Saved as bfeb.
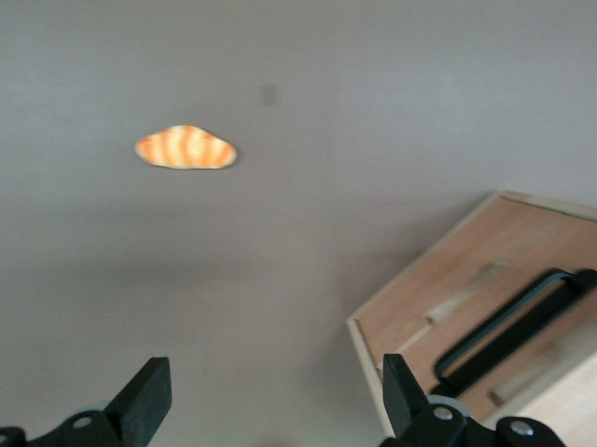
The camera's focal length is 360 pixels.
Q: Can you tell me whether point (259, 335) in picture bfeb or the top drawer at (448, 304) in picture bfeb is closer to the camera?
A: the top drawer at (448, 304) in picture bfeb
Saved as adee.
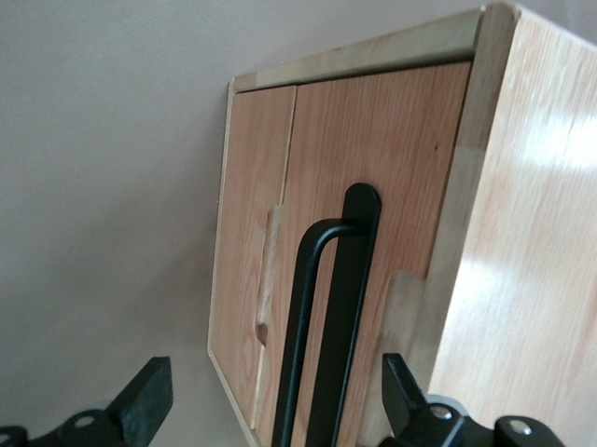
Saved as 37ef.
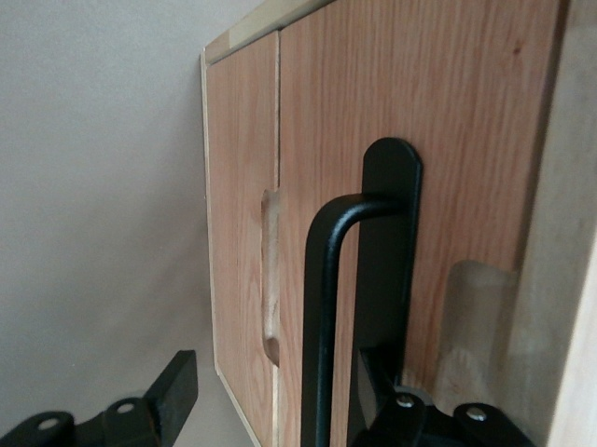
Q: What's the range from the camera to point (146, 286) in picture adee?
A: Approximately 0.408 metres.
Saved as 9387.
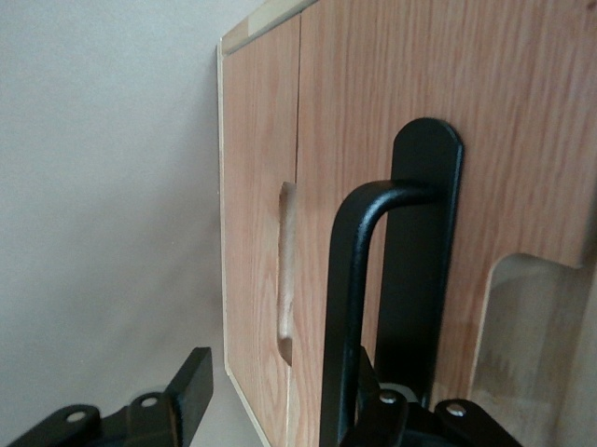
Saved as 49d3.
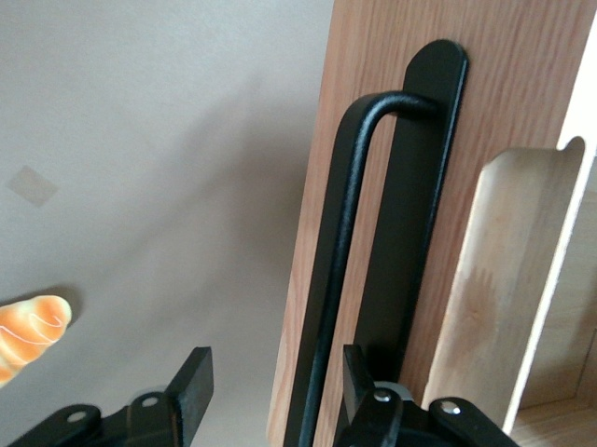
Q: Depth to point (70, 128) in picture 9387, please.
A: 0.283 metres or so.
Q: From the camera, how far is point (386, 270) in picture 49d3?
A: That's 0.144 metres.
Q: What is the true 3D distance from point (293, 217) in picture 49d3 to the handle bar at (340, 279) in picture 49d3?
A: About 0.285 metres, straight-line.
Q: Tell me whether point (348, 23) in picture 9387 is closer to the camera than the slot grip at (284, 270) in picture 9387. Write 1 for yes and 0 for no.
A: 1
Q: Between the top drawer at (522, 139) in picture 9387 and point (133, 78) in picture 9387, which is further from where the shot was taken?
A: My answer is point (133, 78) in picture 9387.
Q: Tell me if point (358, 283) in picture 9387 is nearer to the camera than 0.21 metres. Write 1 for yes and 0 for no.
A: 1
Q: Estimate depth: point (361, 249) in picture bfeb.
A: That's 0.601 metres.
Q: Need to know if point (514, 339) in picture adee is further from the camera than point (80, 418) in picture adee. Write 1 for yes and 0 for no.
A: 1
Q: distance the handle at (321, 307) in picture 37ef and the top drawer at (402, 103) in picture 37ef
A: Just about 0.077 metres.
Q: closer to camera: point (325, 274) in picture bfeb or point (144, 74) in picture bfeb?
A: Point (144, 74) in picture bfeb, I think.
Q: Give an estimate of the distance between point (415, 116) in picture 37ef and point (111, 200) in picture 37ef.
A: Just about 0.285 metres.
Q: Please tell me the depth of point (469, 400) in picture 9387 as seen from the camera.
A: That's 0.105 metres.
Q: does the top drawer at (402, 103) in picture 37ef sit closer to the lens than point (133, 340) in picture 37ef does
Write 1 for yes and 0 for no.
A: 1
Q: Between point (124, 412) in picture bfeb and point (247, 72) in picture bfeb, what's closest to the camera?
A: Should be point (124, 412) in picture bfeb.
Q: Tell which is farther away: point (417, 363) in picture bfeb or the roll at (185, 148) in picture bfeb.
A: The roll at (185, 148) in picture bfeb sits farther back.
